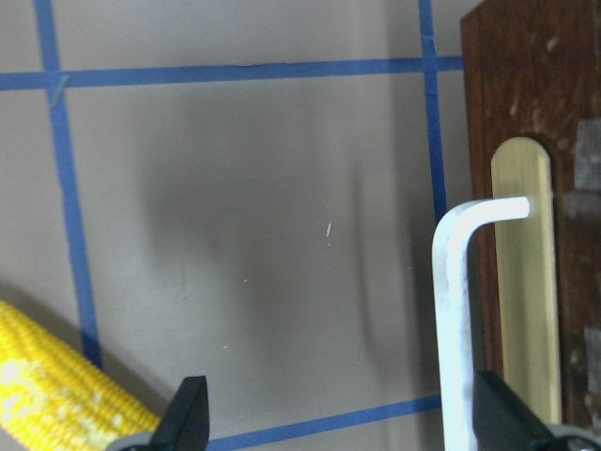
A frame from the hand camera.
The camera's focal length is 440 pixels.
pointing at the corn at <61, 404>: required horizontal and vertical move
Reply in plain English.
Correction is 0.138 metres left and 0.042 metres down.
